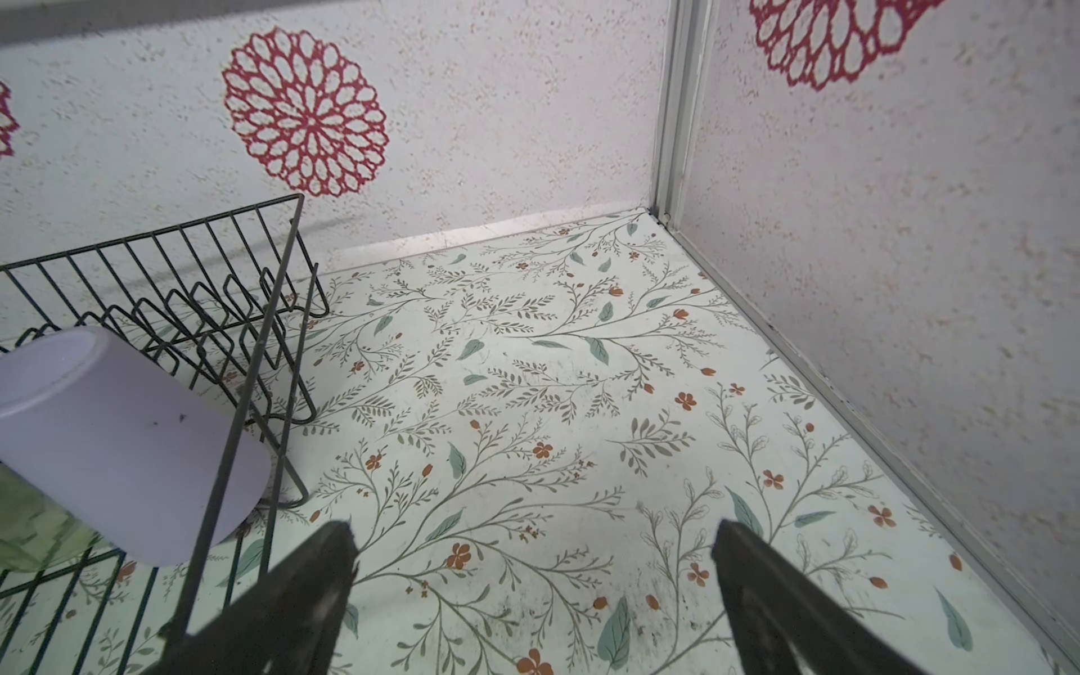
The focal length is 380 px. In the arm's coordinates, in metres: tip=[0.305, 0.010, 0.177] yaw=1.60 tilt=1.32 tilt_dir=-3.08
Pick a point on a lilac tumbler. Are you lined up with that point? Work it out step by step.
Lilac tumbler: at (117, 445)
Where the gripper would land if it went straight down: below the picture
Offset right in the picture ≈ -0.223 m
Offset up in the picture ≈ 0.074 m
Picture right, in the arm's axes = (cos(yaw), sin(yaw)) = (cos(1.60), sin(1.60)) = (-0.029, 1.000)
Picture up, in the arm's axes = (-sin(yaw), cos(yaw)) = (-1.000, -0.029)
Move = offset right × picture right + offset up × picture up = -0.223 × (-0.029, 1.000) + 0.074 × (-1.000, -0.029) = (-0.068, -0.225) m
Target = tip + move = (0.305, 0.010) + (-0.068, -0.225) = (0.237, -0.215) m
Length of the move = √((-0.068)² + (-0.225)²) = 0.235 m
Lined up (within 0.02 m)? 0.235 ≥ 0.02, so no
